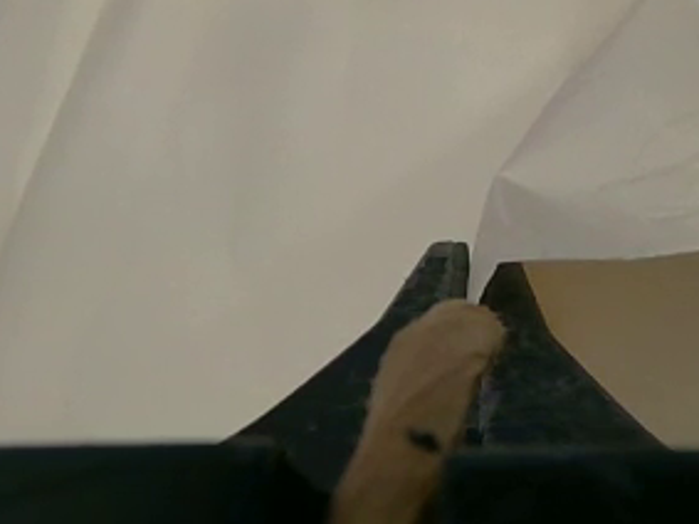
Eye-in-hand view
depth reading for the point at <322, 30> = 409 millimetres
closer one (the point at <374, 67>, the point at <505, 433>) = The point at <505, 433>
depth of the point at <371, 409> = 89 millimetres
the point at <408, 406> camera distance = 89 millimetres
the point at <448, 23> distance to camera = 388 millimetres
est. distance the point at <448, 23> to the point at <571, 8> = 51 millimetres
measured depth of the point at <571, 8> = 371 millimetres
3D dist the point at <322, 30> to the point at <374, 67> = 33 millimetres
